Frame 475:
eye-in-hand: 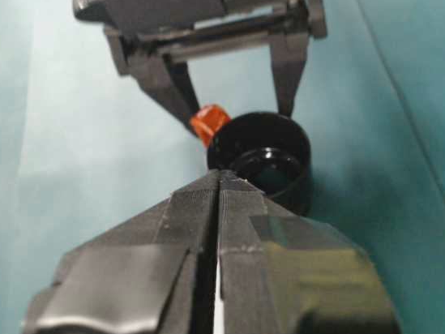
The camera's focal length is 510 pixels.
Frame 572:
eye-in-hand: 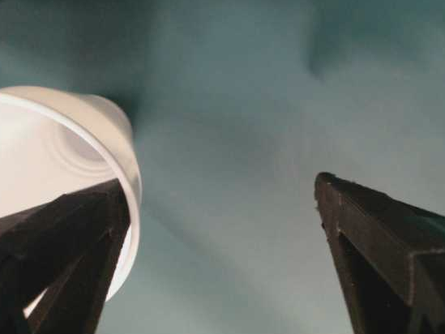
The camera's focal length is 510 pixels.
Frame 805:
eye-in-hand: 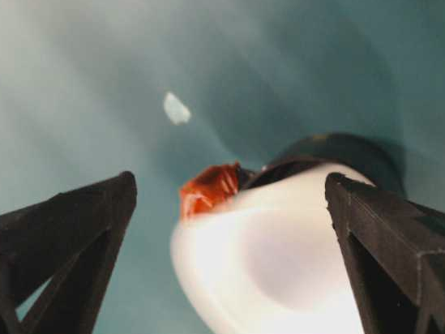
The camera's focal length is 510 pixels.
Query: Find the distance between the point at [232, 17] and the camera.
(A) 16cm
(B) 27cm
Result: B
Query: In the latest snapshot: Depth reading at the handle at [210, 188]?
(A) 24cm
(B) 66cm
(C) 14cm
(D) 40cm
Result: A
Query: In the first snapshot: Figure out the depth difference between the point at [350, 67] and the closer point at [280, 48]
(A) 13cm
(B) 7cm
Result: A
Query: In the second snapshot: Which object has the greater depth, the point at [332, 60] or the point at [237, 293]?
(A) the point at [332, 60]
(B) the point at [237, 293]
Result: B
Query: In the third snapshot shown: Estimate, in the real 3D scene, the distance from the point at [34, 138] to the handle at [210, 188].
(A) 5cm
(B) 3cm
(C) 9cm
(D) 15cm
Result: D
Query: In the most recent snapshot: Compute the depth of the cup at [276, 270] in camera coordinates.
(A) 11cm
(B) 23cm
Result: B
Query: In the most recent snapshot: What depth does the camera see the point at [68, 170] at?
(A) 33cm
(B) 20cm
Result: A
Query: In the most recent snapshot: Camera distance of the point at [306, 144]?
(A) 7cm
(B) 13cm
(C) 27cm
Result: C
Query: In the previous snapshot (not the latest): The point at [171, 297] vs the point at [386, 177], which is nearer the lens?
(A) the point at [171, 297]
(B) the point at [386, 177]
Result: B
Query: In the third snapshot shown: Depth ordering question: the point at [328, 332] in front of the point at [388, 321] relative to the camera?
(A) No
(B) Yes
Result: A
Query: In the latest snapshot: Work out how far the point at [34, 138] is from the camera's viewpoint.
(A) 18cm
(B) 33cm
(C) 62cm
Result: B
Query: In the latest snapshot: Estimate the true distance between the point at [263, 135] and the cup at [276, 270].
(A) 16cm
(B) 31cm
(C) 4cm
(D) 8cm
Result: D
